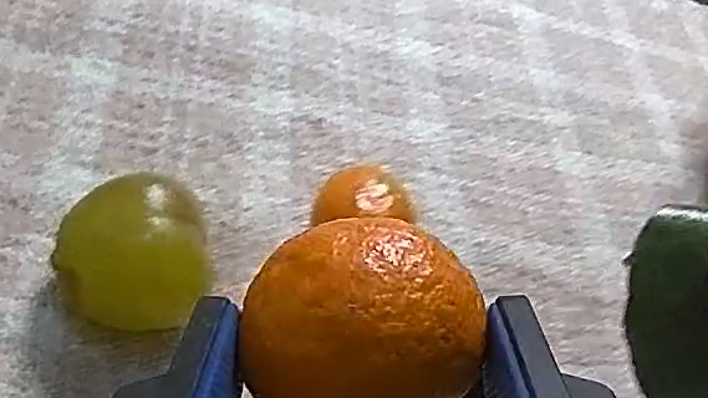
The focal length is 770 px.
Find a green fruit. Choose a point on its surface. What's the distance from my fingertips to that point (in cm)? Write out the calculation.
Where the fingertips would meet: pixel (362, 318), depth ≈ 13.1 cm
Green fruit: pixel (131, 253), depth ≈ 14.0 cm
Forward = object depth - fingertip depth = 14.0 - 13.1 = 0.9 cm
Right of the fingertips ≈ -4.4 cm
Down from the fingertips ≈ -0.9 cm
Distance = sqrt(forward^2 + right^2 + down^2) = sqrt(0.9^2 + (-4.4)^2 + (-0.9)^2) = 4.6 cm
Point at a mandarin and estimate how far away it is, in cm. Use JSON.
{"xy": [363, 352], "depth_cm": 10.4}
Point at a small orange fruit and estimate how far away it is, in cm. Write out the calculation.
Pixel: (363, 193)
Edge pixels: (315, 194), (409, 193)
Apparent span = sqrt((409 - 315)^2 + (194 - 193)^2) = 94 px
Real span ≈ 2.2 cm
Distance = focal length * real span / apparent span = 770 * 2.2 / 94 = 18.0 cm
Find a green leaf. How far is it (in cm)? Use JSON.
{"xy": [703, 327], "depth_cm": 12.8}
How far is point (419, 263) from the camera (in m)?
0.112
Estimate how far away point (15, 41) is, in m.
0.194
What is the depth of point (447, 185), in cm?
21.1
